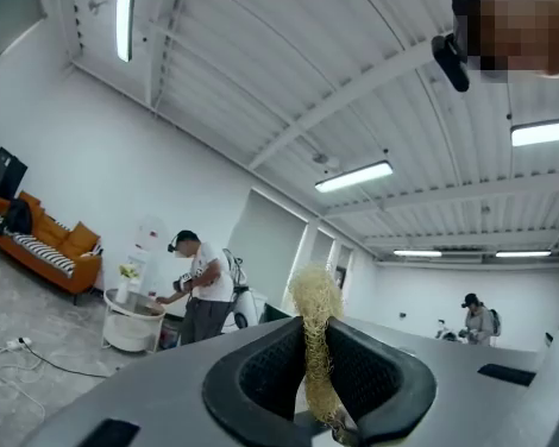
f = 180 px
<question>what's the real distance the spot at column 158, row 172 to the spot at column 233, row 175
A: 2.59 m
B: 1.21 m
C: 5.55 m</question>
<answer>B</answer>
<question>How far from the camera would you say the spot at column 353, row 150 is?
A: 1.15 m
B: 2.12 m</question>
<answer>B</answer>
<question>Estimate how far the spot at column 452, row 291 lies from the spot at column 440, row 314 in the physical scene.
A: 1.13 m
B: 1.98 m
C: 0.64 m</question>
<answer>C</answer>
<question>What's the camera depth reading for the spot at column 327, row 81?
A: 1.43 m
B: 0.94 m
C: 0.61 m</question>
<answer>A</answer>
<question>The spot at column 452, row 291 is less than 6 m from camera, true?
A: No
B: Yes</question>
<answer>B</answer>
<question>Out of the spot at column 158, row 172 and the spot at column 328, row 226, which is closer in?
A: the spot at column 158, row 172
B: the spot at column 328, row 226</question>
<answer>A</answer>
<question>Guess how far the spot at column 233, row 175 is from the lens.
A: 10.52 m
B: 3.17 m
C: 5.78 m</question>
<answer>B</answer>
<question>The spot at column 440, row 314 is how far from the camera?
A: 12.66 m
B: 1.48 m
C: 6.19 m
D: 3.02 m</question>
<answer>D</answer>
